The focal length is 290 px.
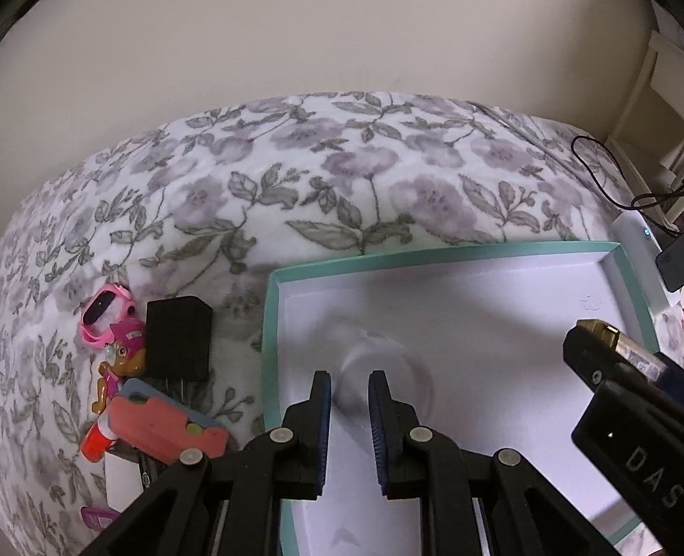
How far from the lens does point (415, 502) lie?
12.3 centimetres

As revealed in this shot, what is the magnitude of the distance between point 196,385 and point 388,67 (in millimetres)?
408

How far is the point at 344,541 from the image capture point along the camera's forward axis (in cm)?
11.3

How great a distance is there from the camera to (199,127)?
1.047ft

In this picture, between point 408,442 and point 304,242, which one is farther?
point 304,242

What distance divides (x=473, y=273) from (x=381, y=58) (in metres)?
0.309

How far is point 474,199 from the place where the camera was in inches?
8.92

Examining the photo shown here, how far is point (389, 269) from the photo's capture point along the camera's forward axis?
17.7 cm

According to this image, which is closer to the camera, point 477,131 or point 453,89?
point 477,131

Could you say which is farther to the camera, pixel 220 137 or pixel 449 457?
pixel 220 137

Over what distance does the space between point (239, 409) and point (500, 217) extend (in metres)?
0.244

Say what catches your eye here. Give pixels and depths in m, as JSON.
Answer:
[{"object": "pink watch", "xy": [105, 314], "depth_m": 0.195}, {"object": "flowery bed", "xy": [347, 179], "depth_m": 0.242}, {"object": "black adapter", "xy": [179, 340], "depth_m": 0.154}]

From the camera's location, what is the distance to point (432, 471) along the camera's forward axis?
58mm

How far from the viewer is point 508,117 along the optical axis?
1.000 feet

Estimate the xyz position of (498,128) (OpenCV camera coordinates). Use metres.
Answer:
(0.189, -0.188, 0.288)

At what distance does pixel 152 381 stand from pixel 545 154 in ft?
1.454

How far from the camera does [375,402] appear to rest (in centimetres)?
9.5

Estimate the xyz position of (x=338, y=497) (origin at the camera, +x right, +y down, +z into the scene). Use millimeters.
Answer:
(-2, 120, 128)
